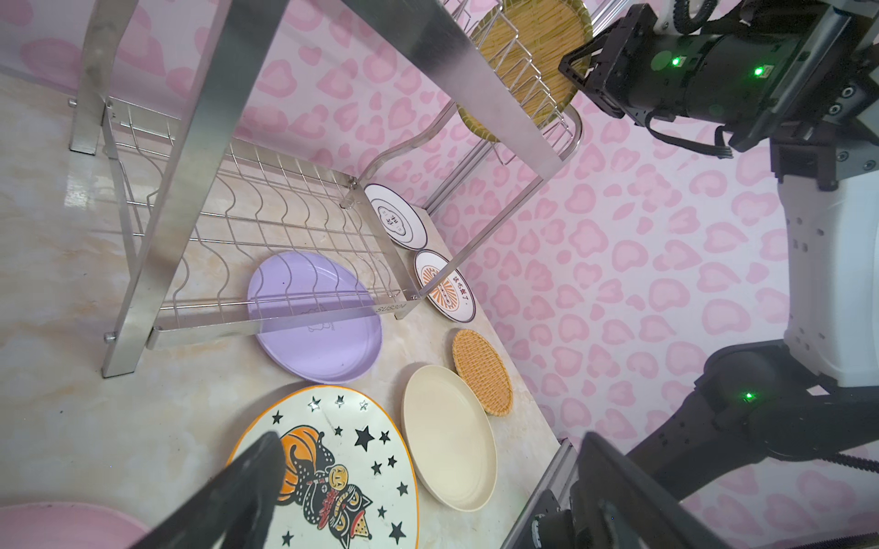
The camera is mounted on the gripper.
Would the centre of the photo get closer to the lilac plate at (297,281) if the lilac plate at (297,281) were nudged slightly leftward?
No.
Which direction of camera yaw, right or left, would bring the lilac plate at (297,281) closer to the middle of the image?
Left.
